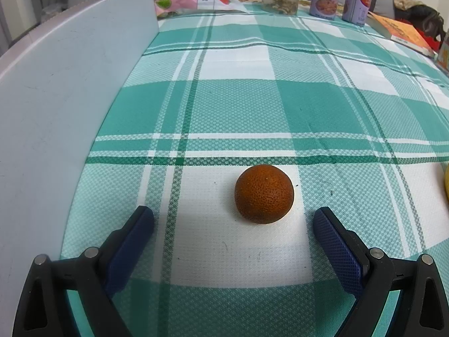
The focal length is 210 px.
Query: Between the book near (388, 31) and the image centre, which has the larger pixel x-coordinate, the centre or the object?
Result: The object.
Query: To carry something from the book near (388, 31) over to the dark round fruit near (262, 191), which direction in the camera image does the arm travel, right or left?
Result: Left.
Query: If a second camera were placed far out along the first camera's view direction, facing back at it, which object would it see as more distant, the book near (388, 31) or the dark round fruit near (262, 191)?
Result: The dark round fruit.
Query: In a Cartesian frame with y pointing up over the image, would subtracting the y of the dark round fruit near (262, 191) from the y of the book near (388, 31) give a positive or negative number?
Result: Positive.
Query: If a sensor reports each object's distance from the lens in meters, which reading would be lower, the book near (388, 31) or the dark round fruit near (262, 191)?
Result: The dark round fruit.
